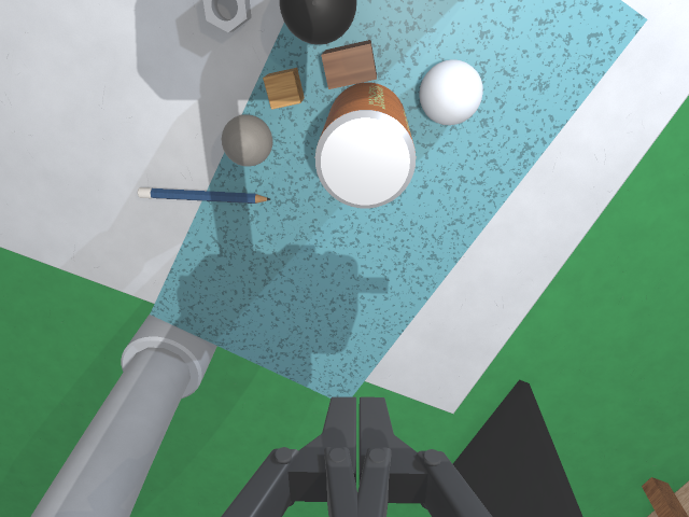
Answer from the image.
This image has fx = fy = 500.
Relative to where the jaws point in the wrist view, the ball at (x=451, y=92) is 60 mm up.
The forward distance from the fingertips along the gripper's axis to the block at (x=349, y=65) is 274 mm.
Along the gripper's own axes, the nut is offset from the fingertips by 105 mm left, 105 mm up and 301 mm forward.
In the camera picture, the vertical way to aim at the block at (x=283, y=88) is up.
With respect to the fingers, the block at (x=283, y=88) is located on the left.
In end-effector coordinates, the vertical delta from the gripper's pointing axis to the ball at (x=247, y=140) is 20 mm up.
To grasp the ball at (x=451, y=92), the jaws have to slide right.
